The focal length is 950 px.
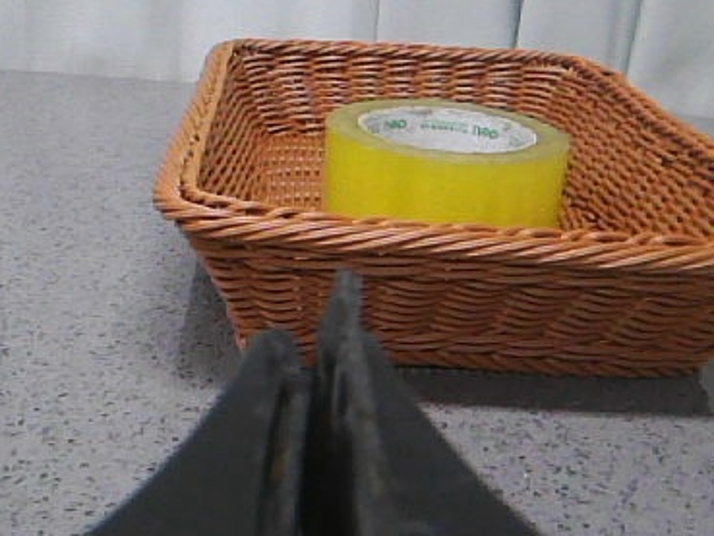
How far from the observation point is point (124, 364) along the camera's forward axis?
34.1 centimetres

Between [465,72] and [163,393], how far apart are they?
35.4 centimetres

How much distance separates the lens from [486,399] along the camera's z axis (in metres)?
0.34

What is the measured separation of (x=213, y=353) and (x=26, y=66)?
0.50m

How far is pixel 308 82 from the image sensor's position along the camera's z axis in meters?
0.60

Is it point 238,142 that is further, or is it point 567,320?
point 238,142

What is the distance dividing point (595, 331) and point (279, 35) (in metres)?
0.50

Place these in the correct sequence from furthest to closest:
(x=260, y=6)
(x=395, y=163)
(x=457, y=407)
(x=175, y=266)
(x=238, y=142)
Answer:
(x=260, y=6)
(x=238, y=142)
(x=175, y=266)
(x=395, y=163)
(x=457, y=407)

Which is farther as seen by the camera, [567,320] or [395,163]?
[395,163]

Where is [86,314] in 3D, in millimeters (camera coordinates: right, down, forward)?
(-107, 18, 375)

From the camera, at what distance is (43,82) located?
28.88 inches

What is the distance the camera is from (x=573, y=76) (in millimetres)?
594

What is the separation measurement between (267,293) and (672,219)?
20.5 centimetres

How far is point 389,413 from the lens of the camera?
0.312ft

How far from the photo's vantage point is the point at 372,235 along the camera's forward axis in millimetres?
295

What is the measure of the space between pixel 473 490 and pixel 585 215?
0.43 m

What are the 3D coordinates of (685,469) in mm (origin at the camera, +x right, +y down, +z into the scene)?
(104, 63, 313)

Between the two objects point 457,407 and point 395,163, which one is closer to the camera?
point 457,407

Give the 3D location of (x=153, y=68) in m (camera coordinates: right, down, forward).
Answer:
(-0.168, -0.165, 0.770)

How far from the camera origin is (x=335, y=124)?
42.0 cm

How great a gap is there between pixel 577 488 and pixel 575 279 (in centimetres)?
6.4

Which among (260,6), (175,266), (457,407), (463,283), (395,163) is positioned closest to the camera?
(463,283)

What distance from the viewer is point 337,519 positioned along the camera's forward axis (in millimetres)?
91
